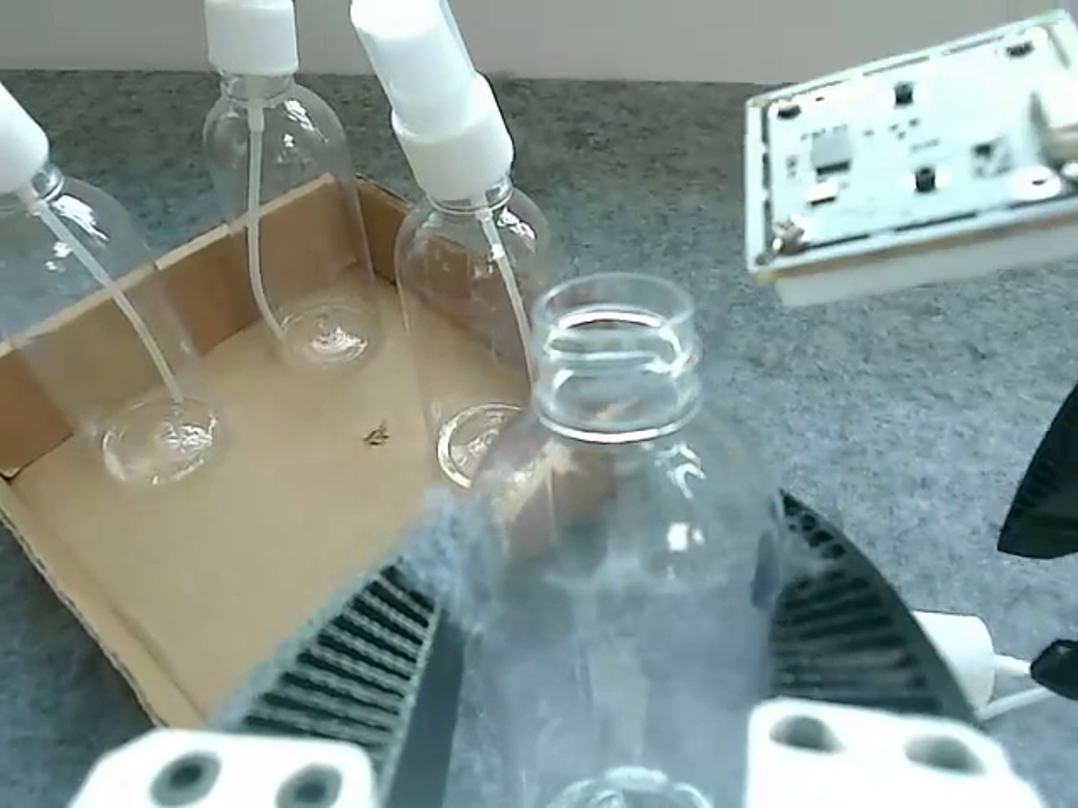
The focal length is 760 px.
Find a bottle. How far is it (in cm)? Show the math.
Position in the image: (275, 142)
Opposite edges: (219, 200), (351, 165)
Apparent size = sqrt((351 - 219)**2 + (200 - 165)**2) = 137 px
True size ~ 4.1 cm
Distance = focal length * true size / apparent size = 760 * 4.1 / 137 = 22.7 cm
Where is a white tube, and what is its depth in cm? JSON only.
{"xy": [31, 201], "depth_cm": 17.4}
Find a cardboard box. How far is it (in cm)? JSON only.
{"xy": [189, 576], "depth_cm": 22.4}
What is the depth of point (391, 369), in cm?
27.6
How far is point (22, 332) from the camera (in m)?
0.20
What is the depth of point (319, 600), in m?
0.22
